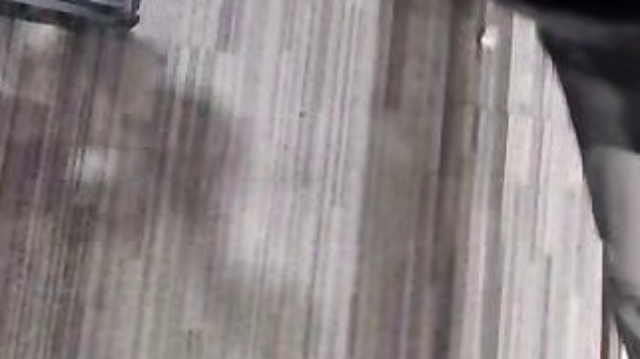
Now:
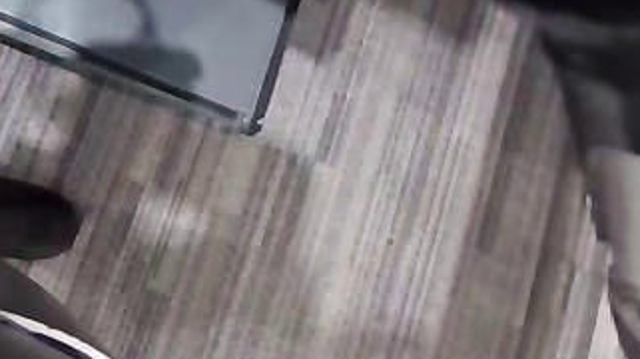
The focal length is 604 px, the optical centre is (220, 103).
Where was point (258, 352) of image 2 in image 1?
[194, 240]
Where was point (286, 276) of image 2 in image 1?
[208, 166]
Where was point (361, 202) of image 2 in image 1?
[269, 82]
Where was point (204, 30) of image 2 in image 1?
out of view
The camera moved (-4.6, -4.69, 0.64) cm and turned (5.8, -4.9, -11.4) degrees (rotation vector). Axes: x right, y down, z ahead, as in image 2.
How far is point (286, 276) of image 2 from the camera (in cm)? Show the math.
Match in image 1: (208, 166)
Lens distortion: small
Corrected for the turn = (208, 166) rotated by (-5.8, 4.9, 11.4) degrees = (241, 230)
Shift in y = 230 − 276 = -46 px
Pixels from centre = 230 − 103 = 127 px
Depth = (focal length × move down − pixels from centre × move ahead) / shift = (604 × (-4.69) − 127 × 0.64) / (-46) = (-2832.76 − 81.28) / (-46) = -2914.04 / (-46) = 63.3 cm
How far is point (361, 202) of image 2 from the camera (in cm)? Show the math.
Match in image 1: (269, 82)
Lens distortion: small
Corrected for the turn = (269, 82) rotated by (-5.8, 4.9, 11.4) degrees = (318, 158)
Shift in y = 158 − 202 = -44 px
Pixels from centre = 158 − 103 = 55 px
Depth = (focal length × move down − pixels from centre × move ahead) / shift = (604 × (-4.69) − 55 × 0.64) / (-44) = (-2832.76 − 35.2) / (-44) = -2867.96 / (-44) = 65.2 cm
